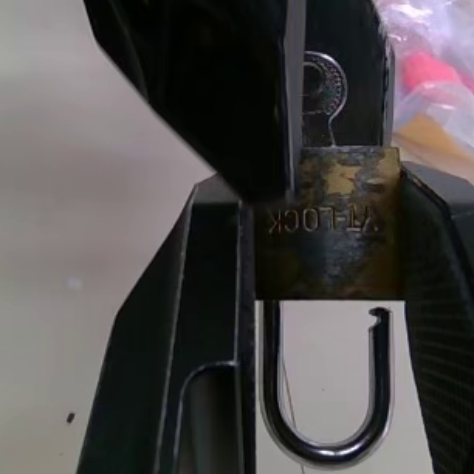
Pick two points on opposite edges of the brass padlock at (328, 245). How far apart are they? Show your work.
True size ≈ 2.3 cm
Edges: (328, 147), (328, 299)
Apparent size = 299 - 147 = 152 px
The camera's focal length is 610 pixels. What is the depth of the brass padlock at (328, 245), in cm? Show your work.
Distance = focal length * true size / apparent size = 610 * 2.3 / 152 = 9.2 cm
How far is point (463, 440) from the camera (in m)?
0.064
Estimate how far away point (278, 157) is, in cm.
8.6
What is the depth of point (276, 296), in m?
0.094
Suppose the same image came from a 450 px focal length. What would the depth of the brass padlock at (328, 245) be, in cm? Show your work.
Distance = focal length * true size / apparent size = 450 * 2.3 / 152 = 6.8 cm
